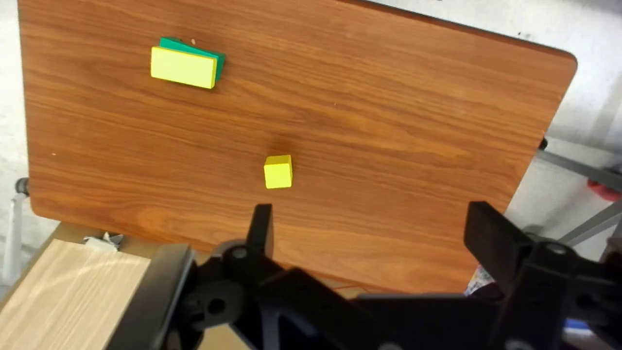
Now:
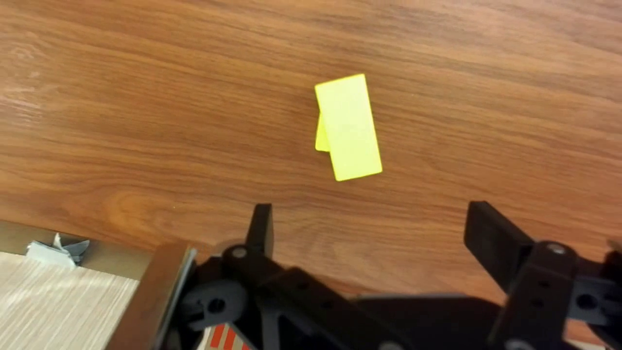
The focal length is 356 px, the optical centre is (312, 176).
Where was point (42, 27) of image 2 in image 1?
[101, 115]
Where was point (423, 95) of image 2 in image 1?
[327, 162]
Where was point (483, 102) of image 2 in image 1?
[361, 167]
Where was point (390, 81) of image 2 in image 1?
[308, 154]
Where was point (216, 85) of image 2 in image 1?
[207, 151]
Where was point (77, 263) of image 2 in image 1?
[117, 249]
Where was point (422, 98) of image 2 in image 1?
[326, 164]
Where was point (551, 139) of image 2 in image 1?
[400, 188]
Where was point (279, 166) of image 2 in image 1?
[244, 197]
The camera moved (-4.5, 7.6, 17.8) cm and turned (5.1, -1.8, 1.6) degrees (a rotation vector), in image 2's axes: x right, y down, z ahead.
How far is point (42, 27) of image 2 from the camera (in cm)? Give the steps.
Match in image 1: (101, 115)
Lens distortion: small
With the camera's turn undone = (101, 115) rotated by (-5.1, 1.8, -1.6) degrees = (117, 154)
Disparity in y = 154 - 27 = 127 px
Pixels from centre = 154 - 176 = -22 px
Depth = (focal length · move down - pixels from centre · move ahead) / disparity = (356 · 7.6 - (-22) · 17.8) / 127 = (2705.6 - (-391.6)) / 127 = 3097.2 / 127 = 24.4 cm
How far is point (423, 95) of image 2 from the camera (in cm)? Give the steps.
Match in image 1: (327, 162)
Lens distortion: small
With the camera's turn undone = (327, 162) rotated by (-5.1, 1.8, -1.6) degrees = (338, 193)
Disparity in y = 193 - 95 = 98 px
Pixels from centre = 193 - 176 = 17 px
Depth = (focal length · move down - pixels from centre · move ahead) / disparity = (356 · 7.6 - 17 · 17.8) / 98 = (2705.6 - 302.6) / 98 = 2403 / 98 = 24.5 cm
